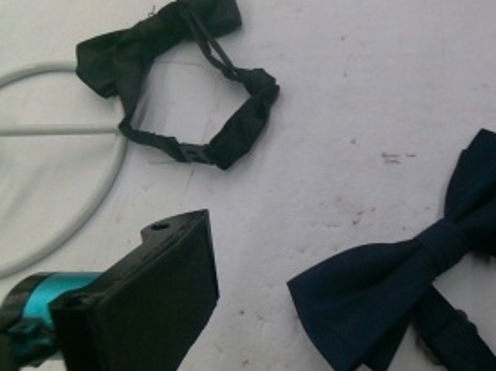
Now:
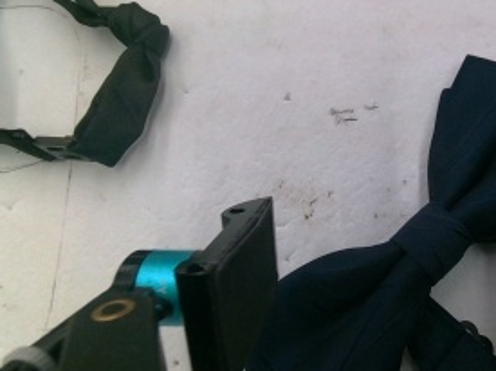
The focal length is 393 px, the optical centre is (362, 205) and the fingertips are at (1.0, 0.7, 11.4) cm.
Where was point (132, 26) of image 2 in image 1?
[259, 82]
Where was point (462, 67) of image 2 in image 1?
[477, 136]
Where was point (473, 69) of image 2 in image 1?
[484, 138]
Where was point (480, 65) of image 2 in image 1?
[489, 136]
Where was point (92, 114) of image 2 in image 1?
[223, 133]
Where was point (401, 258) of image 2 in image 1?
[418, 250]
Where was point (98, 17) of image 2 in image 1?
[235, 74]
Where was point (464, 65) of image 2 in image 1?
[478, 135]
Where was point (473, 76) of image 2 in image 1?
[483, 142]
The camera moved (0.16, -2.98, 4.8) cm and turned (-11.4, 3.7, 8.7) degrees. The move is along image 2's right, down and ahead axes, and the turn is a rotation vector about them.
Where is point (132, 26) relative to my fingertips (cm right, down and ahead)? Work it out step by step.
In image 1: (259, 82)
Lens distortion: small
Without the rotation = (259, 82) rotated by (11.4, -3.7, -8.7) degrees = (195, 7)
Shift in x = 195 - 132 = 63 px
Pixels from centre = 195 - 362 = -167 px
Depth = (focal length * move right - pixels from centre * move ahead) / shift = (393 * 0.16 - (-167) * 4.8) / 63 = (62.88 - (-801.6)) / 63 = 864.48 / 63 = 13.7 cm
Right of the camera = (x - centre x) * depth / focal length = (132 - 362) * 13.7 / 393 = -8.0 cm
Down from the camera = (y - centre y) * depth / focal length = (26 - 205) * 13.7 / 393 = -6.2 cm
From the fingertips = (right, down, depth) - fingertips = (-8.0, -6.2, 13.7) - (1.0, 0.7, 11.4) = (-9.0, -6.9, 2.3) cm
Would the fingertips close on that exact spot? no
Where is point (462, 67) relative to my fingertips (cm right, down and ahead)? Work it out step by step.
In image 1: (477, 136)
Lens distortion: small
Without the rotation = (477, 136) rotated by (11.4, -3.7, -8.7) degrees = (438, 38)
Shift in y = 38 - 67 = -29 px
Pixels from centre = 38 - 205 = -167 px
Depth = (focal length * move down - pixels from centre * move ahead) / shift = (393 * (-2.98) - (-167) * 4.8) / (-29) = (-1171.14 - (-801.6)) / (-29) = -369.54 / (-29) = 12.7 cm
Right of the camera = (x - centre x) * depth / focal length = (462 - 362) * 12.7 / 393 = 3.2 cm
Down from the camera = (y - centre y) * depth / focal length = (67 - 205) * 12.7 / 393 = -4.5 cm
From the fingertips = (right, down, depth) - fingertips = (3.2, -4.5, 12.7) - (1.0, 0.7, 11.4) = (2.2, -5.2, 1.3) cm
Would the fingertips close on that exact spot? no
